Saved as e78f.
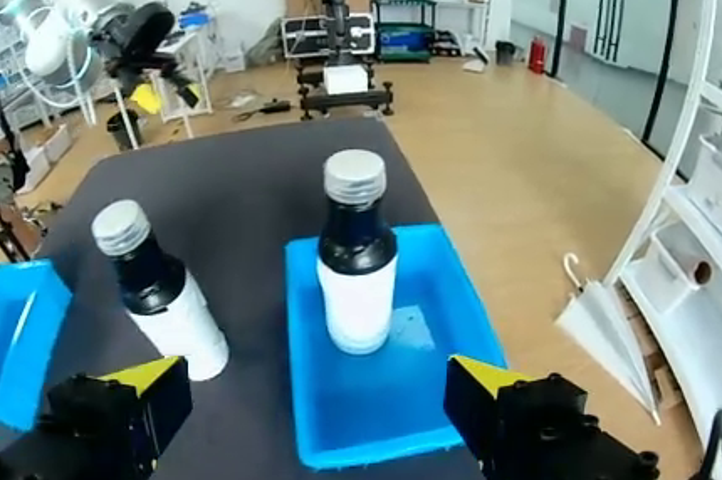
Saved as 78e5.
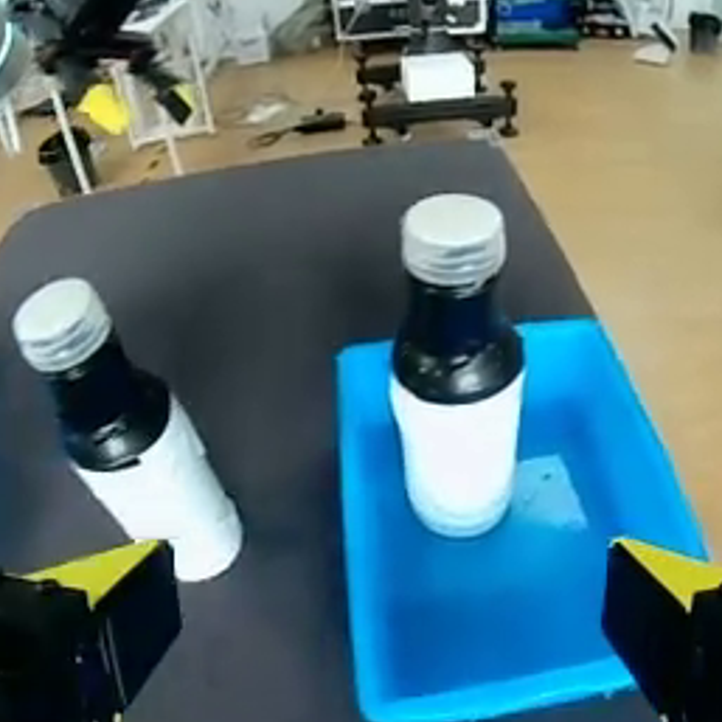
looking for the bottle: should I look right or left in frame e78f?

Left.

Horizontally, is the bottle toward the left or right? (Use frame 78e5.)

Left.

